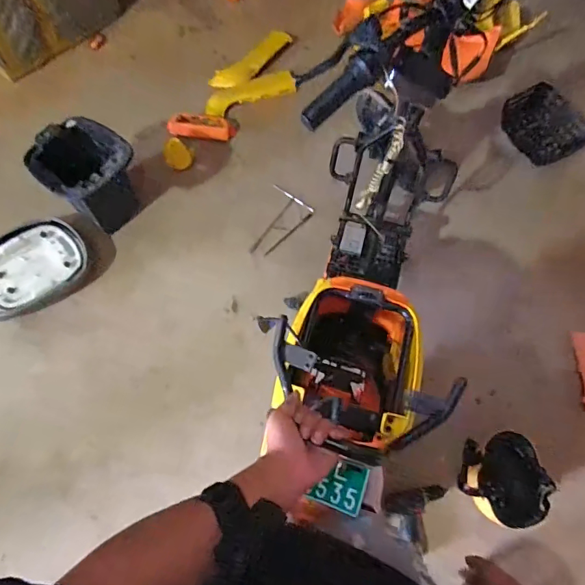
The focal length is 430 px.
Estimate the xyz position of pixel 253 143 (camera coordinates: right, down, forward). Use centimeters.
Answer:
(-14.6, -55.1, 160.4)

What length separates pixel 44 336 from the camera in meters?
1.393

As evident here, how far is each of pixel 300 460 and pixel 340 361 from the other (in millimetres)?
655

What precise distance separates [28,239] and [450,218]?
1502mm

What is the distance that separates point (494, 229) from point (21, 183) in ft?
6.119

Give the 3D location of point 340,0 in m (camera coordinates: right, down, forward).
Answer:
(0.230, -1.386, 2.051)

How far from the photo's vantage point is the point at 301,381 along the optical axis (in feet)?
3.810

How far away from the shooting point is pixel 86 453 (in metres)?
1.419

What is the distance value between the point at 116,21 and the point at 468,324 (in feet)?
6.180

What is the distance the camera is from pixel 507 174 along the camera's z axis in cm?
166.4

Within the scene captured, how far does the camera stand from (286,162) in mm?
1583

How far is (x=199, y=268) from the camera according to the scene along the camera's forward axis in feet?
5.020

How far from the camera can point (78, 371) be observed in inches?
56.53

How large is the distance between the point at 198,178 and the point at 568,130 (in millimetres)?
1490

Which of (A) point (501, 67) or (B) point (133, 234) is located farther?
(A) point (501, 67)

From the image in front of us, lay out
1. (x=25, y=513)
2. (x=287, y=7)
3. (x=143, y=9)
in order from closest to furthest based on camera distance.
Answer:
(x=25, y=513), (x=143, y=9), (x=287, y=7)

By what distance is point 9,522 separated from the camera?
1.349 metres

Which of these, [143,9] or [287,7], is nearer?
[143,9]

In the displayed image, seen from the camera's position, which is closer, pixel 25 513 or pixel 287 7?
pixel 25 513

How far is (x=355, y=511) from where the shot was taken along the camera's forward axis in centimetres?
81.6

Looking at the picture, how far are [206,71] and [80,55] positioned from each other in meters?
0.560

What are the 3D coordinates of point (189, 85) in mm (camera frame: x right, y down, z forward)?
(-486, -977, 2041)

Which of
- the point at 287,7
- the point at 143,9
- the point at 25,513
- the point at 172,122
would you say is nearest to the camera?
the point at 25,513
